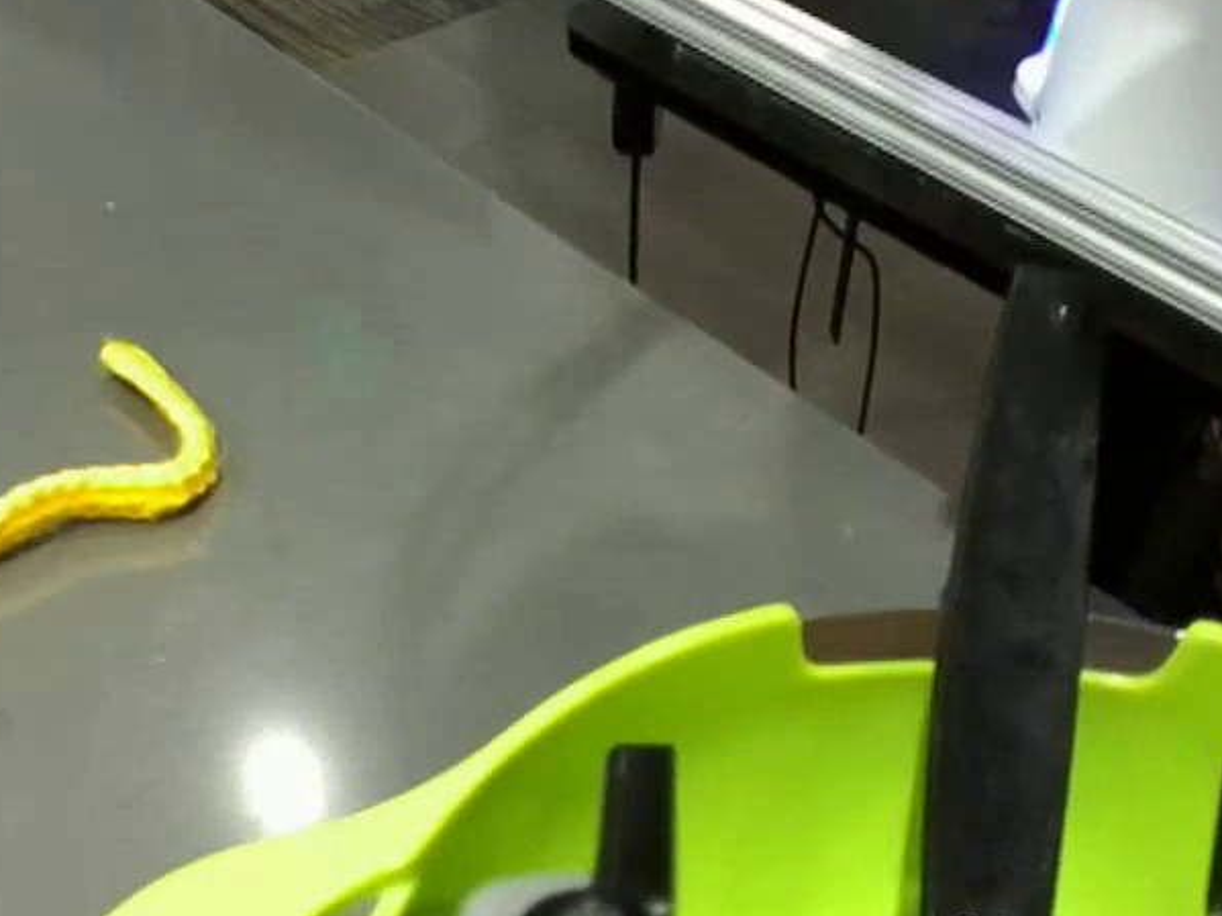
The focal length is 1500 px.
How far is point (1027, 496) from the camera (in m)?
0.24
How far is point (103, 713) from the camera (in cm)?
32.6
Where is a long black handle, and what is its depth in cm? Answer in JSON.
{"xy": [1008, 657], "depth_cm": 22.5}
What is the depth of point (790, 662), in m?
0.24
